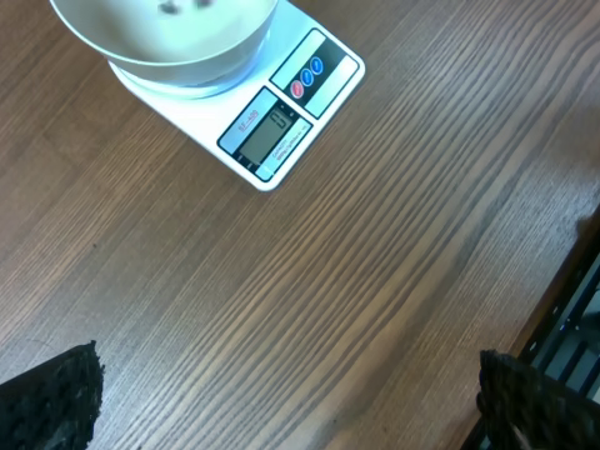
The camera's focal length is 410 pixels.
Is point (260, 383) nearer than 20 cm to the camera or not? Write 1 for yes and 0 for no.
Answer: 0
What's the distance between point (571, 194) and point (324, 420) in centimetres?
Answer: Roughly 30.8 cm.
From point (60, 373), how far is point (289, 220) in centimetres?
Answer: Roughly 28.2 cm.
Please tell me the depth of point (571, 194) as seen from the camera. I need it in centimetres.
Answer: Roughly 38.0 cm.
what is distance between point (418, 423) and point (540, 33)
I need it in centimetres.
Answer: Roughly 39.0 cm.
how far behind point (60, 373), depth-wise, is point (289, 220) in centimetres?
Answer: Roughly 27.8 cm.
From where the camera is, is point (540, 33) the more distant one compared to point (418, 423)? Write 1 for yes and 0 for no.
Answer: 1
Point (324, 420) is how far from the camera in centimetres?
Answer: Roughly 33.6 cm.
